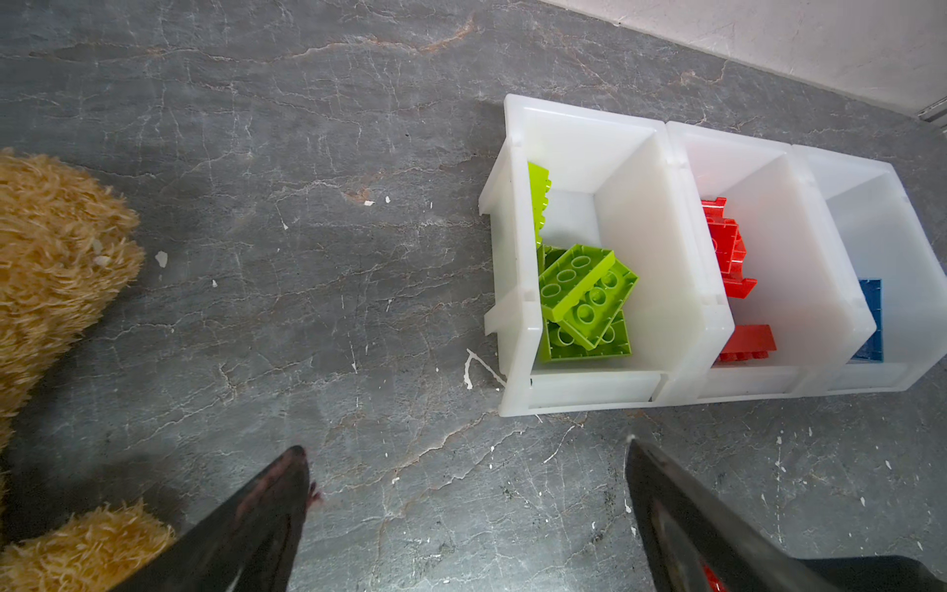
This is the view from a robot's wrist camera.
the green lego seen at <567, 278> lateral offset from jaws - 0.065m to the right.
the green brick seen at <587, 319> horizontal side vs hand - Right.
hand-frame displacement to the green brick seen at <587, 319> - 0.077m to the right, then 0.033m down, then 0.127m forward.
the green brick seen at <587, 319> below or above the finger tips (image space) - Above.
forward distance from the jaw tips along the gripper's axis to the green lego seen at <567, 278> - 0.142m.
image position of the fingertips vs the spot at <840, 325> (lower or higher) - Lower.
